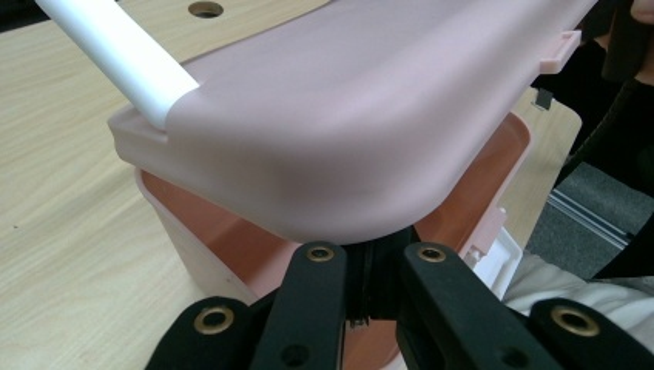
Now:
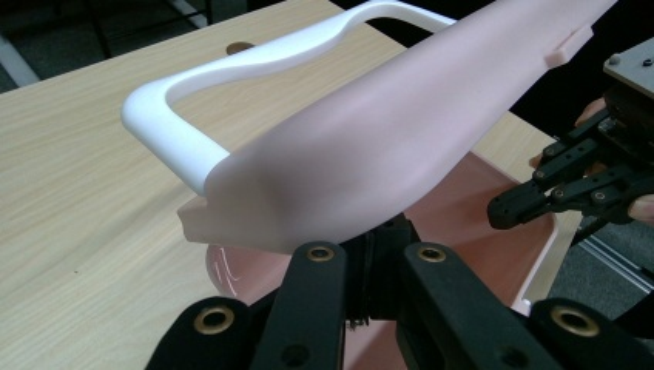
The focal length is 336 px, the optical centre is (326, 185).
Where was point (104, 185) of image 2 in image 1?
[50, 141]
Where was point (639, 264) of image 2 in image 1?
[624, 229]
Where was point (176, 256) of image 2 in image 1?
[130, 208]
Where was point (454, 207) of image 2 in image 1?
hidden
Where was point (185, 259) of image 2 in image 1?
[140, 211]
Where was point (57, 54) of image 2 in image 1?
hidden
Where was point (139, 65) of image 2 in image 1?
hidden
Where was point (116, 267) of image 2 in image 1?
[63, 221]
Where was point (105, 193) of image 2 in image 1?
[51, 148]
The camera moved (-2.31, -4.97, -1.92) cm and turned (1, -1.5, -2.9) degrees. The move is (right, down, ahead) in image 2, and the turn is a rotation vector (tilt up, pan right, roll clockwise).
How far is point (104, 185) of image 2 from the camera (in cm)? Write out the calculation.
In image 1: (50, 141)
Lens distortion: small
Corrected for the turn = (50, 141) rotated by (-1, 1.5, 2.9) degrees = (67, 134)
Shift in y = 134 - 185 = -51 px
Pixels from centre = 134 - 185 = -51 px
Depth = (focal length × move down - pixels from centre × move ahead) / shift = (336 × (-4.97) - (-51) × (-1.92)) / (-51) = (-1669.92 - 97.92) / (-51) = -1767.84 / (-51) = 34.7 cm
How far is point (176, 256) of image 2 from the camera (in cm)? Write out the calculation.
In image 1: (130, 208)
Lens distortion: small
Corrected for the turn = (130, 208) rotated by (-1, 1.5, 2.9) degrees = (140, 204)
Shift in y = 204 - 256 = -52 px
Pixels from centre = 204 - 185 = 19 px
Depth = (focal length × move down - pixels from centre × move ahead) / shift = (336 × (-4.97) - 19 × (-1.92)) / (-52) = (-1669.92 - (-36.48)) / (-52) = -1633.44 / (-52) = 31.4 cm
